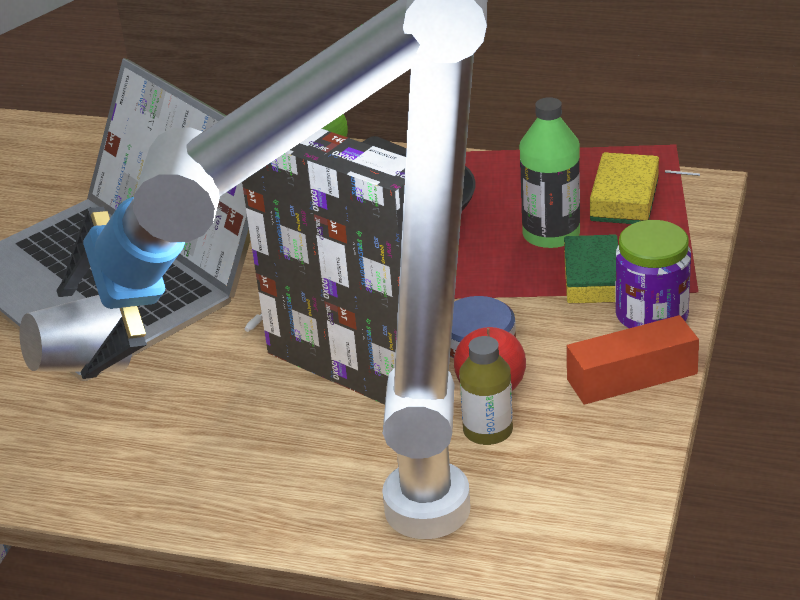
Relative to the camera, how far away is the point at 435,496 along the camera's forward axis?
160.3cm

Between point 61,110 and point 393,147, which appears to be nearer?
point 393,147

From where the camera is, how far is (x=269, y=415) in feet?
5.845

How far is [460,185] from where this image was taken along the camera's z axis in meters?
1.403

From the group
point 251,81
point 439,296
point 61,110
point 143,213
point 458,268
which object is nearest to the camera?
point 143,213

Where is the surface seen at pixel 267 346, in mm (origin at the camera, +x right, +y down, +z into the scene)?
(-148, 52, 1861)

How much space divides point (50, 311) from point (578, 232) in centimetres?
73.1

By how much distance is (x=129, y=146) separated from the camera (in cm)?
207.3

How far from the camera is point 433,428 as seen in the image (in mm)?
1534

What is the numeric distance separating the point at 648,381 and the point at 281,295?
1.322ft

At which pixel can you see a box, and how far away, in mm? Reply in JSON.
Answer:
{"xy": [330, 258], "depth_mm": 1707}

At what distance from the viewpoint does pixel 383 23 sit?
1298 millimetres

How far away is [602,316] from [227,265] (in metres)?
0.439

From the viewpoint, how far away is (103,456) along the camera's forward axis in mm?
1747

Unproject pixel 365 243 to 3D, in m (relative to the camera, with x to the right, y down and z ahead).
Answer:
(-0.034, -0.056, 1.660)

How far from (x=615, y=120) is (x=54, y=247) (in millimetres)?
1987

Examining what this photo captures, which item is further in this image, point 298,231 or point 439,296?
point 298,231

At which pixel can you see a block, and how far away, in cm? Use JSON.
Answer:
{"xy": [632, 359], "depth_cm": 174.4}

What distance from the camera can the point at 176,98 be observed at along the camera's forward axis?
2008mm
